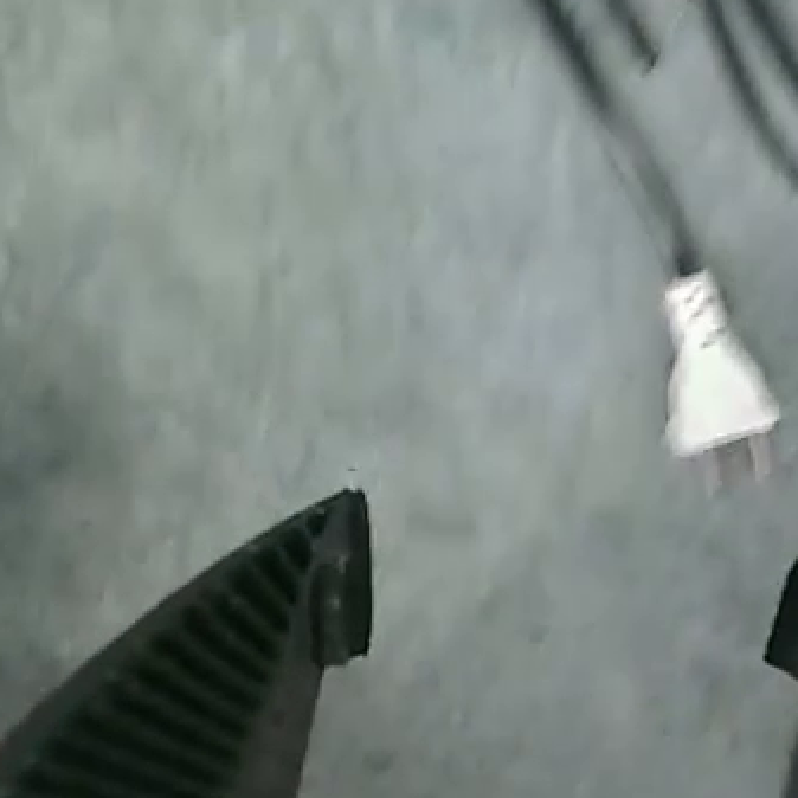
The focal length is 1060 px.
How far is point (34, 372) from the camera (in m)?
0.244
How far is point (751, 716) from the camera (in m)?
0.276
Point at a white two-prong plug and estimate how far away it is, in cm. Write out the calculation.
Pixel: (716, 394)
Edges: (719, 294), (723, 474)
Apparent size = √((723 − 719)² + (474 − 294)²) = 180 px
Actual size ≈ 4.5 cm
Distance = focal length × actual size ÷ apparent size = 1060 × 4.5 ÷ 180 = 26.5 cm
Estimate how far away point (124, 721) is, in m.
0.091
